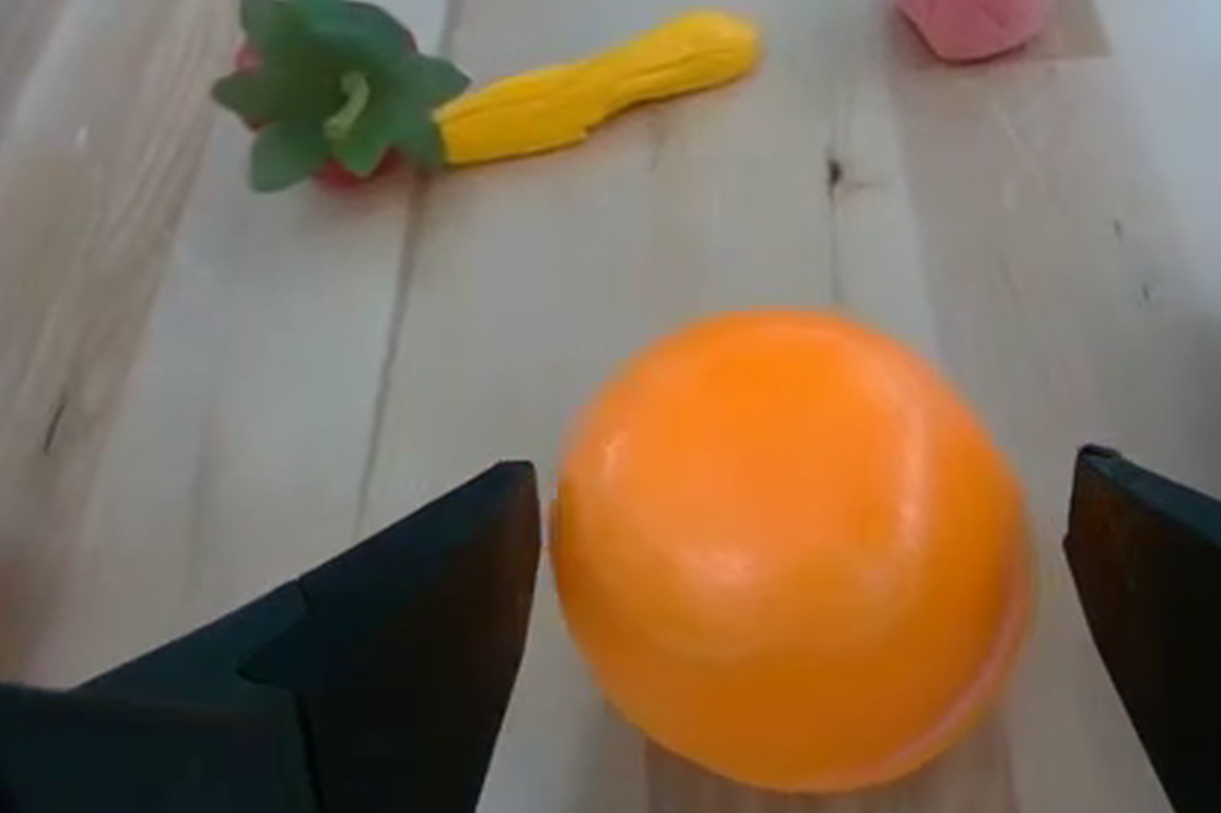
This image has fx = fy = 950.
Can you estimate how wide the orange at [793, 538] actually is?
Answer:
4.7 cm.
